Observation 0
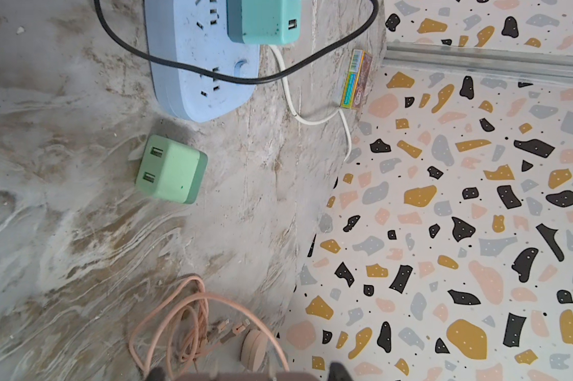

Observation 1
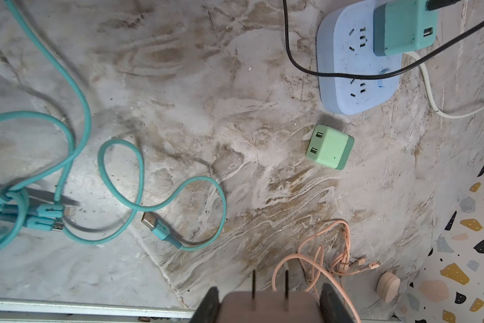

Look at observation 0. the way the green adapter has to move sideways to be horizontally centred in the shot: right.
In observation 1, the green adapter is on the right.
